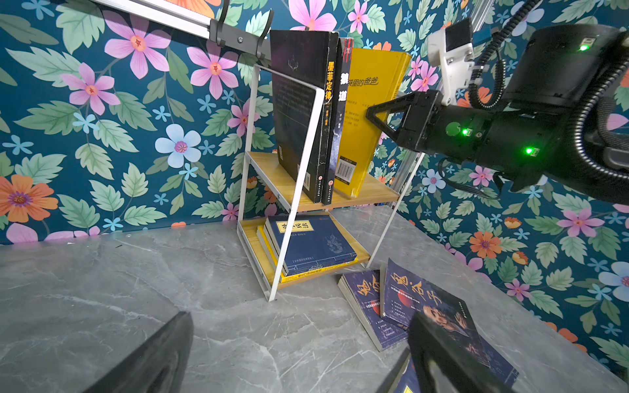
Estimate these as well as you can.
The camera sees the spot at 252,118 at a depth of 0.430 meters.
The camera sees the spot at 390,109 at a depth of 0.311 meters.
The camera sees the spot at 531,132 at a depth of 0.209 meters.
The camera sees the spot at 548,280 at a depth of 0.637 meters.
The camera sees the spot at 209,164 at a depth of 0.525 meters.
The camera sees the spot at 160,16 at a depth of 0.340 meters.
